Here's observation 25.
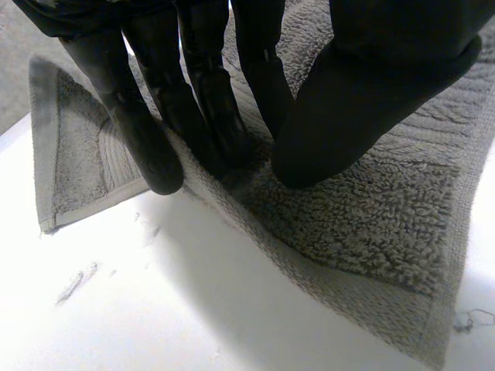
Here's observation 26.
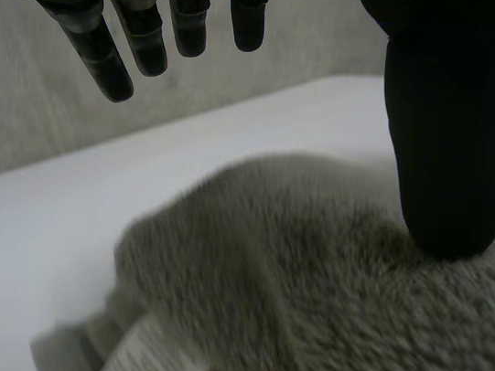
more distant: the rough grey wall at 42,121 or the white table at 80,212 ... the rough grey wall
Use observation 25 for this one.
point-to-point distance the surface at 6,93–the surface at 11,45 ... 0.084 meters
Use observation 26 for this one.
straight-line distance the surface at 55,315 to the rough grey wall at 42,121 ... 0.401 meters
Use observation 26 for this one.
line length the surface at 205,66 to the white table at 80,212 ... 0.411 meters
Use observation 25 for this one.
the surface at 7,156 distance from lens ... 0.456 meters
